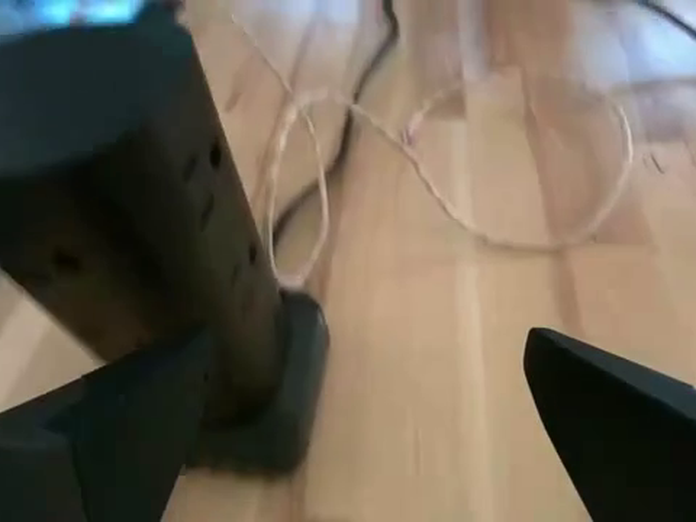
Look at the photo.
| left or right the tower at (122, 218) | left |
